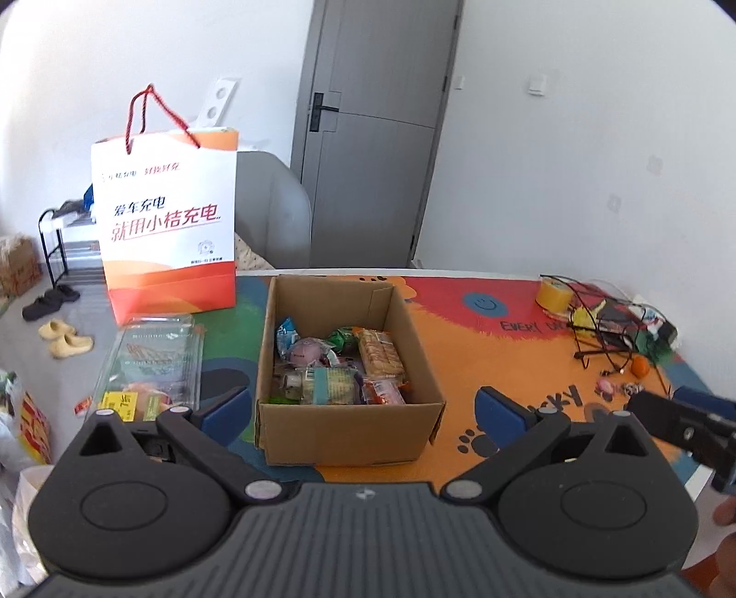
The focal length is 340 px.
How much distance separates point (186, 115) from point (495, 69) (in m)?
1.641

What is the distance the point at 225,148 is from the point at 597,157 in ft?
3.675

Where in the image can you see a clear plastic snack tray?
(152,364)

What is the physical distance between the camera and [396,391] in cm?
31.8

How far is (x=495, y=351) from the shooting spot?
519 millimetres

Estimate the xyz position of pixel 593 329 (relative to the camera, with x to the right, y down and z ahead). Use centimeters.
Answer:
(48.0, 4.4, 60.2)

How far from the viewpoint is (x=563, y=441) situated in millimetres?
80

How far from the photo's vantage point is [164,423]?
0.261ft

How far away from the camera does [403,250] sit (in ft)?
7.639

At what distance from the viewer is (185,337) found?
0.375m

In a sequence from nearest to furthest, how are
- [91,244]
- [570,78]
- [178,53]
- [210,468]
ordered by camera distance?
[210,468]
[570,78]
[178,53]
[91,244]

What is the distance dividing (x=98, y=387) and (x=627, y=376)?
81.9 cm

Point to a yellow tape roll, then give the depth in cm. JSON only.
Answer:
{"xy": [554, 292], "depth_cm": 65.4}

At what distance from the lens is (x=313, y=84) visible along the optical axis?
1.587 meters

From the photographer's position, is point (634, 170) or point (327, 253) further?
point (327, 253)

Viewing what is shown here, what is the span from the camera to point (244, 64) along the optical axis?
1.420 metres

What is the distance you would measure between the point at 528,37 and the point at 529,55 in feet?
0.360

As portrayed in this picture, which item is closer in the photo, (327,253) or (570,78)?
(570,78)

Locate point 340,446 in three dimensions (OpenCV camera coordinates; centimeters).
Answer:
(-2.1, 12.1, 28.5)

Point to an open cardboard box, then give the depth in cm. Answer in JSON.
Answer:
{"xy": [350, 430], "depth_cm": 27.1}
